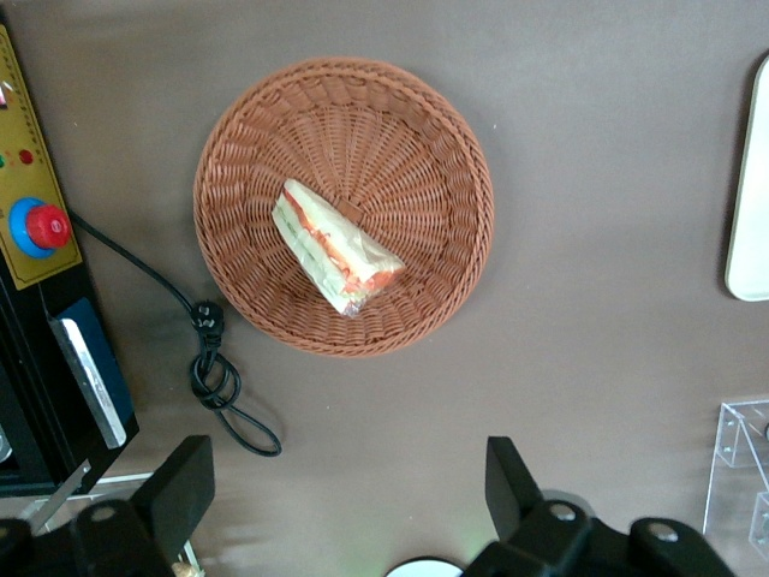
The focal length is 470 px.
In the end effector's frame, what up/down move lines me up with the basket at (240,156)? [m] Shift 0.138m up.
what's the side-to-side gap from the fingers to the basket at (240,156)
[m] Close to 0.133m left.
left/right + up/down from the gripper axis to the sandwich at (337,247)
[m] It's 0.033m left and 0.051m up.
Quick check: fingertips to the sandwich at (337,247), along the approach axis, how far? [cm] 27.5cm more.
